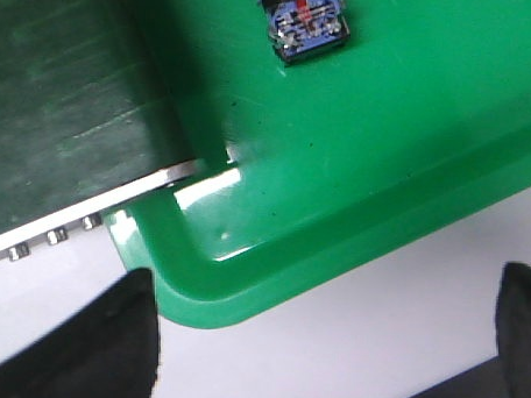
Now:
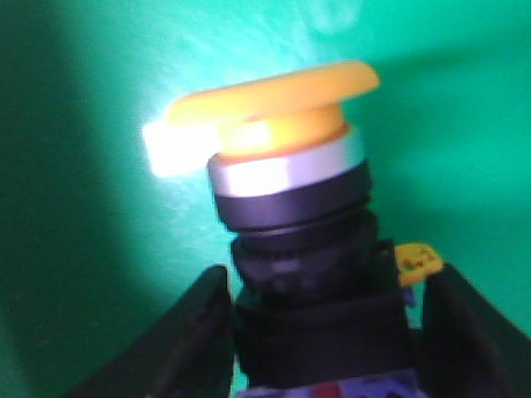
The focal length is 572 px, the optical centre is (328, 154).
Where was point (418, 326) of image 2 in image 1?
on the gripper
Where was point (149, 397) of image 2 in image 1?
on the gripper
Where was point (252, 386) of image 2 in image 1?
on the gripper
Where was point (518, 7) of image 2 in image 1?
out of view
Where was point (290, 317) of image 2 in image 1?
on the gripper
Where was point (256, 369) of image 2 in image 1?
on the gripper
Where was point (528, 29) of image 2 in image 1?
out of view
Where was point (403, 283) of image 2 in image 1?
on the gripper
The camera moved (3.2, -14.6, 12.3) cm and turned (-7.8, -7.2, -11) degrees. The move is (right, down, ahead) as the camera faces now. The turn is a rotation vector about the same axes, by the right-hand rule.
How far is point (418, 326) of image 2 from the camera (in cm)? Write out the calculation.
Match in image 1: it moves with the camera, so can't triangulate
Estimated depth ≈ 8.8 cm
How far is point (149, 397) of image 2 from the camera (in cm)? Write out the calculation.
Match in image 1: it moves with the camera, so can't triangulate
Estimated depth ≈ 6.8 cm
